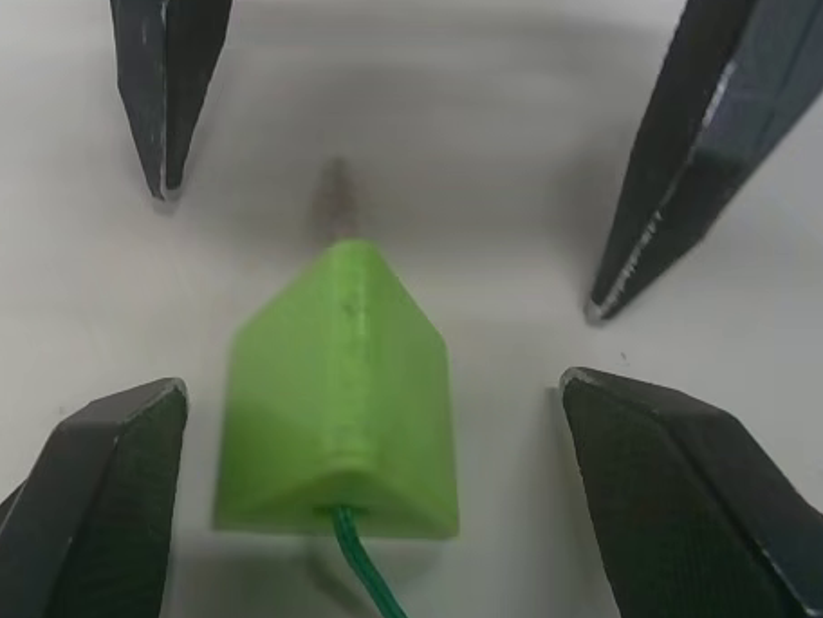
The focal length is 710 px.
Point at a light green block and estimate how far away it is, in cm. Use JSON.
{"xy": [342, 427], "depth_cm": 7.6}
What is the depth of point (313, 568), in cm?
9.2
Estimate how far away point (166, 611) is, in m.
0.089
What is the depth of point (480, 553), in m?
0.094
